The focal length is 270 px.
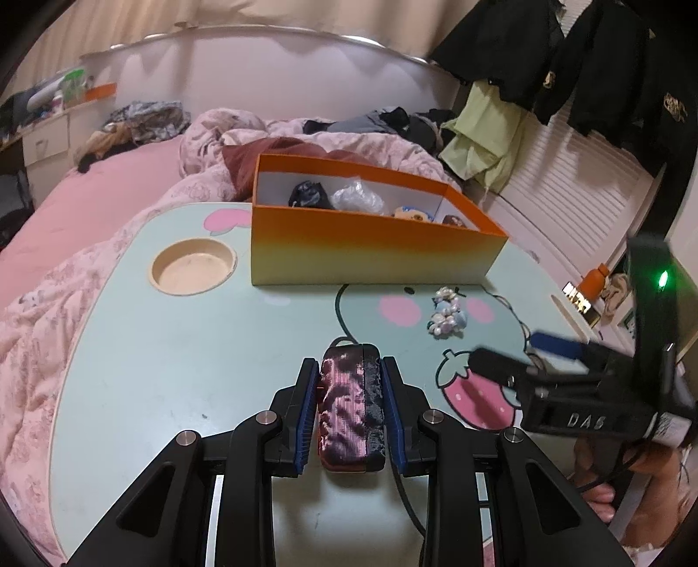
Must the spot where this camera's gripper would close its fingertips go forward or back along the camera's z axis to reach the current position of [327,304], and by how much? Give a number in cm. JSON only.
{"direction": "forward", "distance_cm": 6.8}

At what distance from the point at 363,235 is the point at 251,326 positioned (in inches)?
3.89

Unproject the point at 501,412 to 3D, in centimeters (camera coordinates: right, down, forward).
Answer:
(11.2, 8.6, 15.9)

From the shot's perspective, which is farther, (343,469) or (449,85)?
(449,85)

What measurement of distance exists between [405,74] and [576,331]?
1.35m

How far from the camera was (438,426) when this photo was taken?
0.07 metres

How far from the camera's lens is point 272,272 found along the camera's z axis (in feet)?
0.62

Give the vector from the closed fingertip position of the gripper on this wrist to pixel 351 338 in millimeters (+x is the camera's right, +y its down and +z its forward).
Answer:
(3, -6, 50)

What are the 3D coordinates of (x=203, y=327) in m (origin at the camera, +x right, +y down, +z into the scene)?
(-0.095, 0.021, 0.157)

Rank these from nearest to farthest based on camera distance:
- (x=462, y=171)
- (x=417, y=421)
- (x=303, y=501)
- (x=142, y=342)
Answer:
1. (x=417, y=421)
2. (x=303, y=501)
3. (x=142, y=342)
4. (x=462, y=171)

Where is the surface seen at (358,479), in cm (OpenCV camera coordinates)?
(0.6, 9.4, 11.3)

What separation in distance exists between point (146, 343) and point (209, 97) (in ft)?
4.44

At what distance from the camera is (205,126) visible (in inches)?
18.03

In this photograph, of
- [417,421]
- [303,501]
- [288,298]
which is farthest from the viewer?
[288,298]

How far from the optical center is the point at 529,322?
0.25 metres

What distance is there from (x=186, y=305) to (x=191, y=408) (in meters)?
0.08

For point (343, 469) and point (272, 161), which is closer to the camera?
point (343, 469)

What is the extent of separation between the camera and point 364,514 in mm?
99

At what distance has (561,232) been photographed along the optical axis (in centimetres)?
69.8

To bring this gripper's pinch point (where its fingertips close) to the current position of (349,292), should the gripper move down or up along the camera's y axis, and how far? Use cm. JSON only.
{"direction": "up", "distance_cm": 3.7}

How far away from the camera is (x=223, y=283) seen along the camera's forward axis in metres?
0.19

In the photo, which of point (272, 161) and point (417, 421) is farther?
point (272, 161)

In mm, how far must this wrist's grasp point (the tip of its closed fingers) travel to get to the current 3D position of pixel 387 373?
34

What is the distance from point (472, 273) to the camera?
25.2 cm

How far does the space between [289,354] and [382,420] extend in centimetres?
8.3

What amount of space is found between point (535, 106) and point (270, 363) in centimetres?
103.4

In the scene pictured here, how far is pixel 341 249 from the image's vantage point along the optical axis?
189 millimetres
